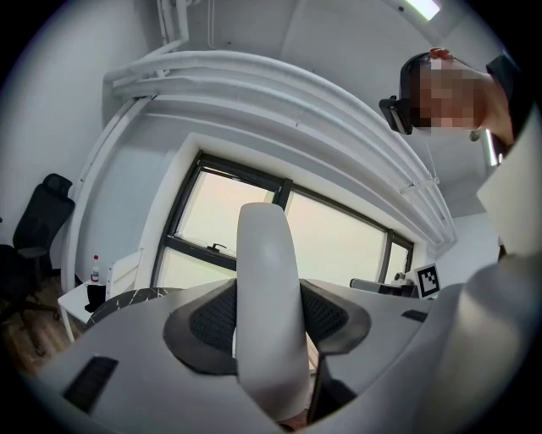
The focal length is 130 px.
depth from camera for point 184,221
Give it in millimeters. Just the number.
1065

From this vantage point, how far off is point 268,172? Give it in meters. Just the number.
1.205

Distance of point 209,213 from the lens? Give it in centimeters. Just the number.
112.2

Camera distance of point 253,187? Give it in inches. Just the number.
48.4

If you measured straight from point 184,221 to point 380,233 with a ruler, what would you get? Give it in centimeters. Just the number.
240.0

